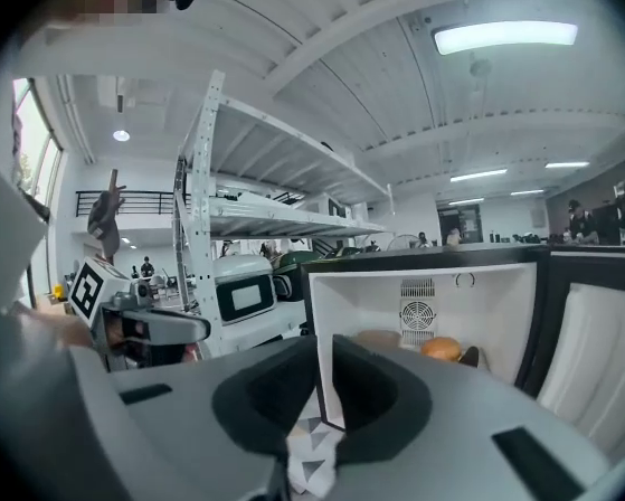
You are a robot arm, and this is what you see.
pixel (460, 289) distance from viewpoint: 0.32 m.
camera depth of pixel (439, 158): 2.52 m.
depth order pixel (425, 228) vs pixel (437, 120) - farther: Pixel (425, 228).
straight-line distance pixel (439, 158) to pixel (460, 289): 3.58 m.
